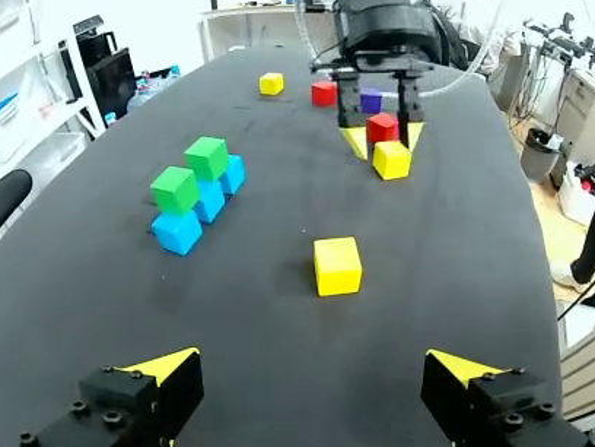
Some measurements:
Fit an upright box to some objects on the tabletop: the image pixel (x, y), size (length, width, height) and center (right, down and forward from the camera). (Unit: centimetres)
1. yellow cube: [339, 269], [3.2, 3.2, 3.0], [2.8, 3.3, 22.4] cm
2. blue cube: [177, 234], [3.3, 3.1, 3.0], [-10.7, 0.7, 25.9] cm

